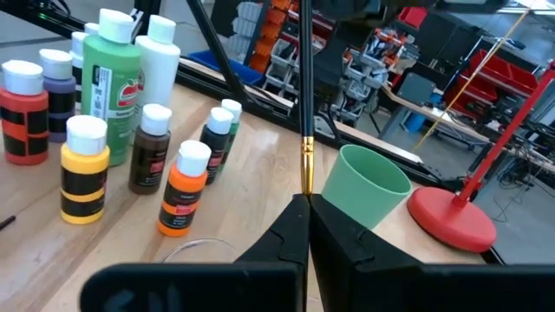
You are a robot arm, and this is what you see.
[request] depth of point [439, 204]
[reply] 0.500 m
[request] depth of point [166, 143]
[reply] 0.284 m
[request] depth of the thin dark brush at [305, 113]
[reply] 0.109 m
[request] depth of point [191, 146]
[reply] 0.244 m
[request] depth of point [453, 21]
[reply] 3.737 m
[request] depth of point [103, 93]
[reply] 0.270 m
